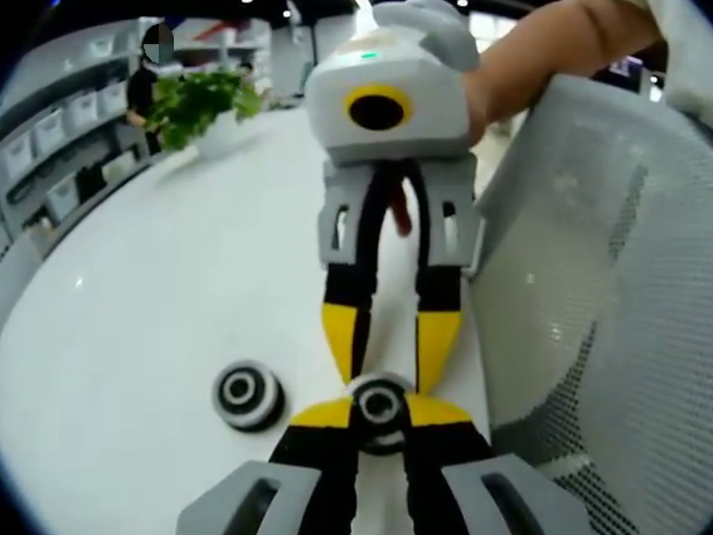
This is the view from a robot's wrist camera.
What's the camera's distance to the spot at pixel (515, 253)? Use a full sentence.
Measured from the camera, the spot at pixel (515, 253) is 20.3 cm away.

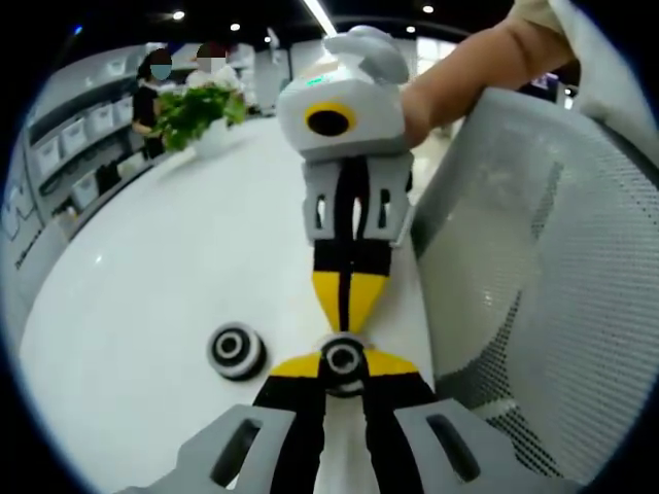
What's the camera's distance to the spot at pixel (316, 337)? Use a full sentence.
Measured from the camera, the spot at pixel (316, 337) is 15.3 cm away.

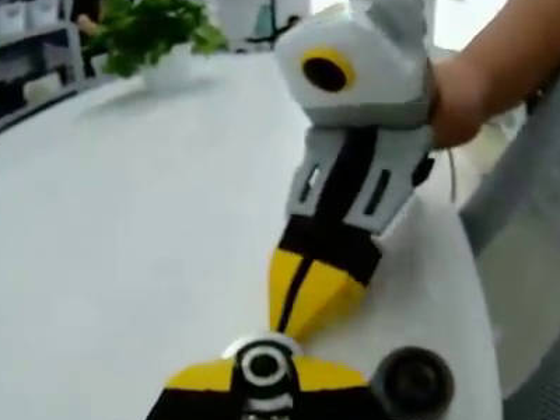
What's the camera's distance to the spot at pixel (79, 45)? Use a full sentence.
Measured from the camera, the spot at pixel (79, 45) is 159.3 cm away.

